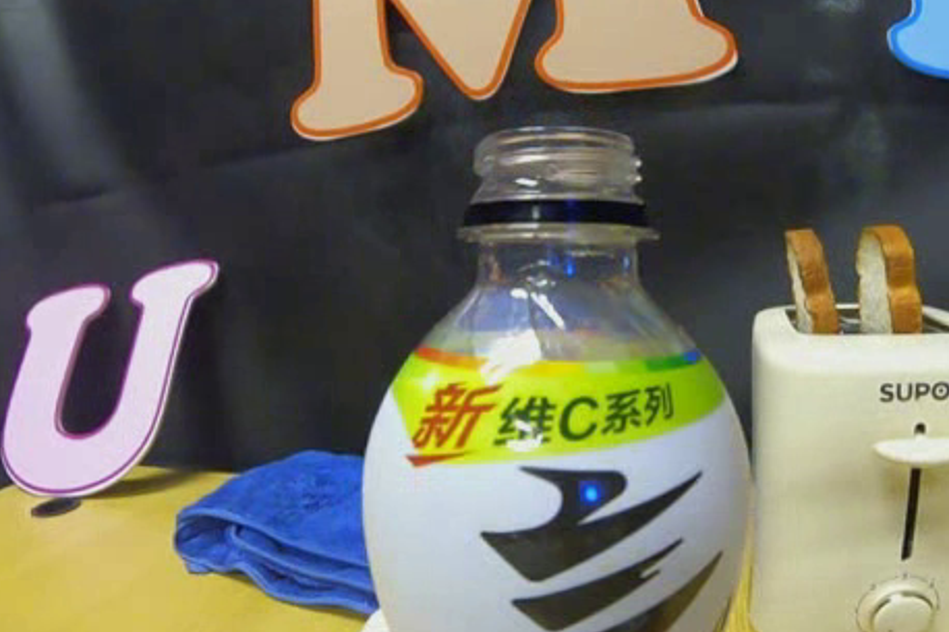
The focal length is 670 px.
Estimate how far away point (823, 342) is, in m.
0.288
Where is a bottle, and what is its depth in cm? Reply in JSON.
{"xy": [558, 450], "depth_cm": 8.2}
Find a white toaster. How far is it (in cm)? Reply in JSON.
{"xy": [889, 444], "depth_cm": 25.9}
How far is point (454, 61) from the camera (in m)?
0.506
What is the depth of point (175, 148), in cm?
62.1
